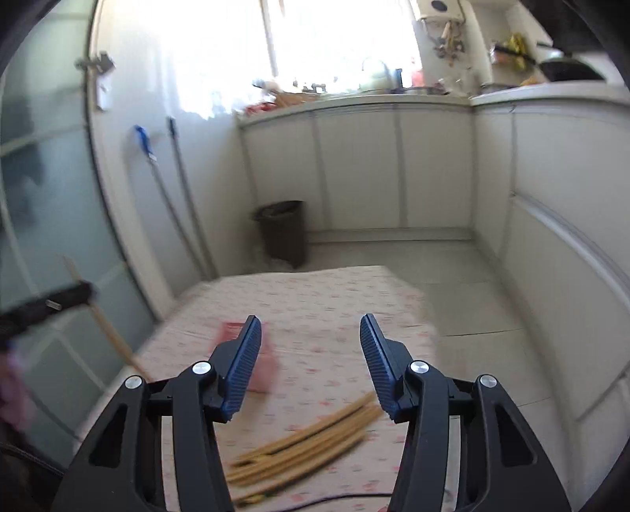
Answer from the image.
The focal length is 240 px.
Depth-wise, of the spot at pixel (112,264) and the spot at pixel (226,294), the nearer is the spot at pixel (112,264).
The segment joining the spot at pixel (257,218) and the spot at pixel (390,328) has a length of 855 millimetres.
Between the spot at pixel (407,213) and the spot at pixel (390,328), the one more in the foreground is the spot at pixel (390,328).
